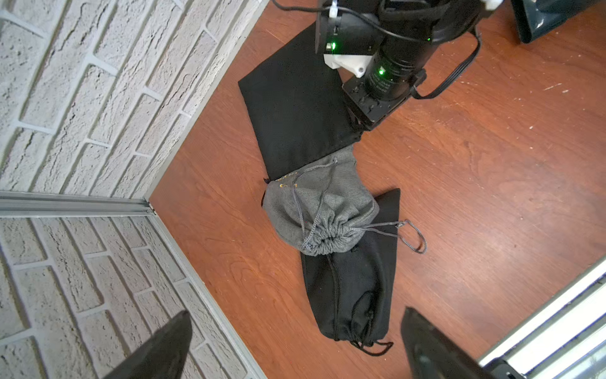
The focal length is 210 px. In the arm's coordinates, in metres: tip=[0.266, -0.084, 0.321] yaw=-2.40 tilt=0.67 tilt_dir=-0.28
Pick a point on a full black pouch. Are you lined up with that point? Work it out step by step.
Full black pouch: pixel (351, 294)
Spot straight below the gripper: (360, 246)
Error right in the image ≈ -0.015 m
Error up in the image ≈ -0.068 m
Image right, in the arm's axes = (cos(yaw), sin(yaw)) = (cos(-2.40), sin(-2.40)) = (-0.737, -0.675)
Image up, in the arm's axes = (-sin(yaw), cos(yaw)) = (0.675, -0.737)
Move = error right · image right + error up · image up = -0.015 · (-0.737, -0.675) + (-0.068) · (0.675, -0.737) = (-0.035, 0.060) m
Target = tip + move = (0.266, -0.084) + (-0.035, 0.060) = (0.231, -0.024) m
Length of the move = √((-0.035)² + 0.060²) = 0.069 m
Lined up (within 0.02 m)? 0.069 ≥ 0.02, so no
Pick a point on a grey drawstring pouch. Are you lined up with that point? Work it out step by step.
Grey drawstring pouch: pixel (321, 209)
Spot straight below the gripper: (360, 246)
Error right in the image ≈ -0.055 m
Error up in the image ≈ 0.052 m
Image right, in the arm's axes = (cos(yaw), sin(yaw)) = (cos(-2.40), sin(-2.40)) = (-0.737, -0.675)
Image up, in the arm's axes = (-sin(yaw), cos(yaw)) = (0.675, -0.737)
Move = error right · image right + error up · image up = -0.055 · (-0.737, -0.675) + 0.052 · (0.675, -0.737) = (0.076, -0.001) m
Target = tip + move = (0.266, -0.084) + (0.076, -0.001) = (0.342, -0.085) m
Length of the move = √(0.076² + (-0.001)²) = 0.076 m
Lined up (within 0.02 m)? 0.076 ≥ 0.02, so no
